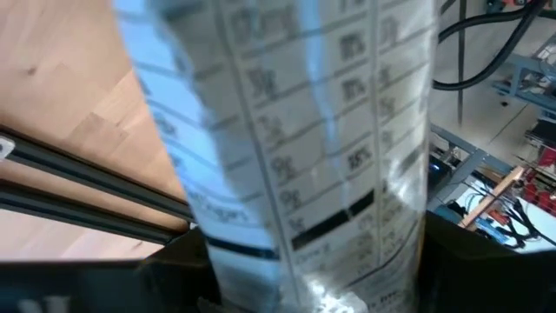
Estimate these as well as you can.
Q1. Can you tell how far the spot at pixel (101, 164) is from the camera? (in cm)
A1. approx. 33.3 centimetres

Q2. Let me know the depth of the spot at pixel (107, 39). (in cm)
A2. approx. 26.8 centimetres

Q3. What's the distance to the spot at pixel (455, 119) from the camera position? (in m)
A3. approx. 3.421 metres

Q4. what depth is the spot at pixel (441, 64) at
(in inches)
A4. approx. 100.1 inches

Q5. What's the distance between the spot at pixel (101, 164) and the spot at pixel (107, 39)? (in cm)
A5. approx. 14.6 centimetres

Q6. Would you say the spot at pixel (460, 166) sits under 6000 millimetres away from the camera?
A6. yes

